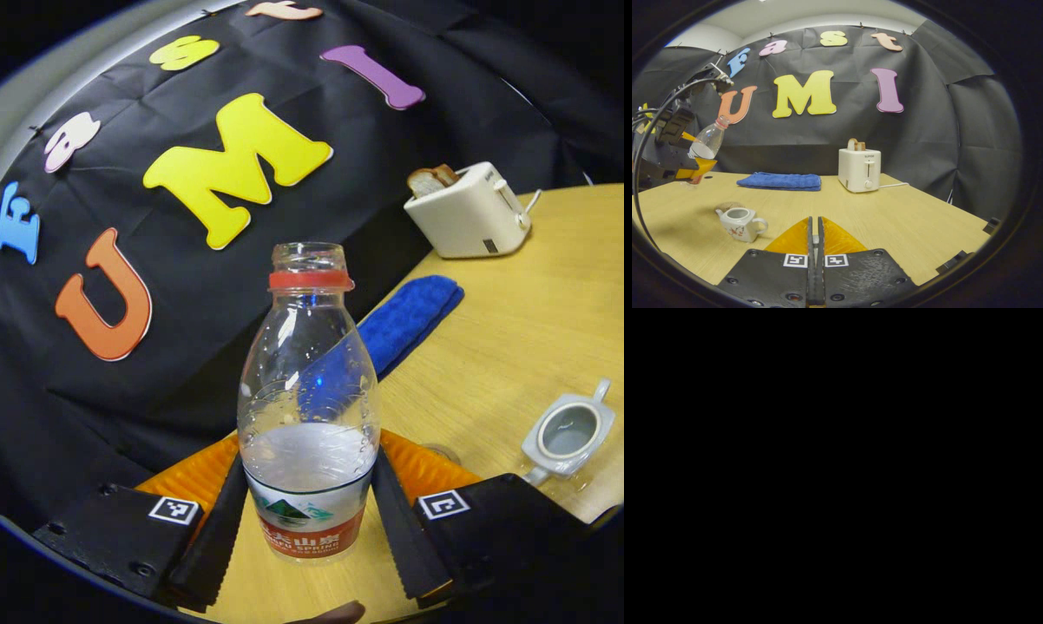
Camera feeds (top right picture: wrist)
Query: Need depth of the folded blue towel at (x=780, y=180) from the camera.
Result: approximately 518mm
Query: Tell me the distance from the viewpoint to the spot at (x=715, y=227).
Result: approximately 165mm
Query: Which one's further back, the black cloth wall at (x=926, y=140) or the light wooden table at (x=905, y=222)?
Result: the black cloth wall
Query: Is the spot at (x=901, y=183) less than 340mm from the camera? (Y/N)
Result: N
Query: Depth-wise, which is further back, the toaster at (x=859, y=170) or the spot at (x=902, y=91)?
Result: the spot at (x=902, y=91)
Query: Who's closer to the camera, the spot at (x=735, y=165) or the spot at (x=845, y=205)?
Result: the spot at (x=845, y=205)
Query: Which is farther from the spot the photo was taken from, the spot at (x=908, y=104) or the spot at (x=927, y=199)?
Result: the spot at (x=908, y=104)
